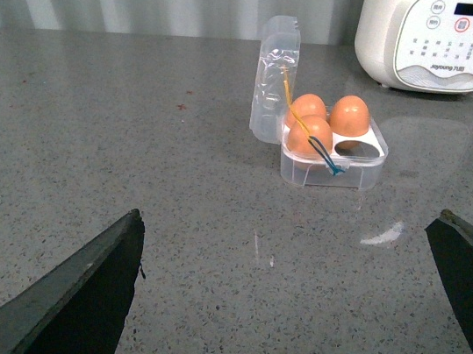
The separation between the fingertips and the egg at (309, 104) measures 25.8 cm.
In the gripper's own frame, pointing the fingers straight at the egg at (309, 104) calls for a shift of 4.5 cm to the right and 6.6 cm down.
